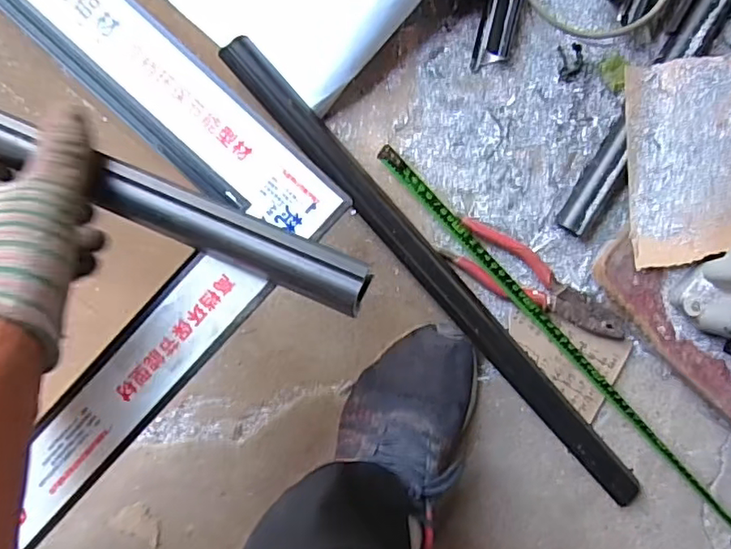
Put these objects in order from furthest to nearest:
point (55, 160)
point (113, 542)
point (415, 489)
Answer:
1. point (113, 542)
2. point (415, 489)
3. point (55, 160)

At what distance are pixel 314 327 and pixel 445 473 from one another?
0.18 m

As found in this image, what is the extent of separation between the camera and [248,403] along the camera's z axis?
1.866 feet

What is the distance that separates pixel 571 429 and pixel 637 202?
8.96 inches

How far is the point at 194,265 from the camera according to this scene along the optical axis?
1.187ft

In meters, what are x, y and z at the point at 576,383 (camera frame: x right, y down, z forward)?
(0.212, 0.109, 0.544)

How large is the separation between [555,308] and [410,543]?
246 mm

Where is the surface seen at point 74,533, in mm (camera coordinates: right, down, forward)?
(-276, 250, 587)

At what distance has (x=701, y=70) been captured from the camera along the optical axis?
494 millimetres

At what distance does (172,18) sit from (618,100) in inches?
16.16

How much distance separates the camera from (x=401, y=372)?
0.51m

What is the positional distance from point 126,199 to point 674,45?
493mm

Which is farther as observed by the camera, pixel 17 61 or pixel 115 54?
pixel 17 61

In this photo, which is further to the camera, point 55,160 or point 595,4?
point 595,4

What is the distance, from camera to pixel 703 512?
0.56m

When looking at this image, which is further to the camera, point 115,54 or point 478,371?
point 478,371

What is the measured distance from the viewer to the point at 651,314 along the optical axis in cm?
51.0

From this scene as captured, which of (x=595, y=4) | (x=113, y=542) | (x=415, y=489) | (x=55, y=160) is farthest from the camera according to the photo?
(x=113, y=542)

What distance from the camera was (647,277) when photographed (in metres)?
0.51

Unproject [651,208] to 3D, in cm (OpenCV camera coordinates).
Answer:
(26.7, -6.1, 50.0)

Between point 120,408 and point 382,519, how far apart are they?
0.639ft

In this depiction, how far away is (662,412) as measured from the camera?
54.7cm

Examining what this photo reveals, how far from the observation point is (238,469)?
568 millimetres
